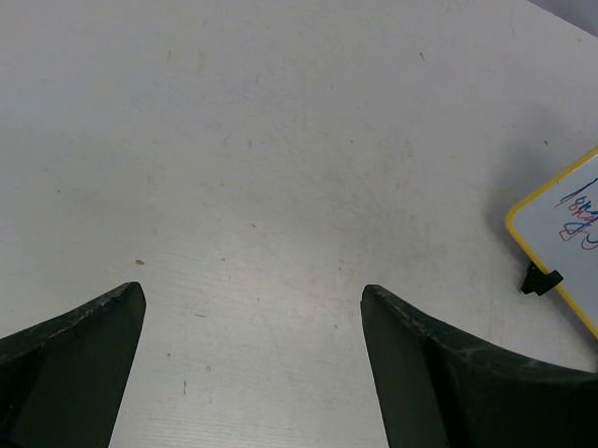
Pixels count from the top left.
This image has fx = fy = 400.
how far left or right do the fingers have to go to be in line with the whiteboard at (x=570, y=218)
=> 33.1 cm right
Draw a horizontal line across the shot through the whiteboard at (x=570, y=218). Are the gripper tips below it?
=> yes
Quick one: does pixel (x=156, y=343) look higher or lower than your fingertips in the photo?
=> lower
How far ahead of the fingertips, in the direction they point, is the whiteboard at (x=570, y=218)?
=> 21.2 cm
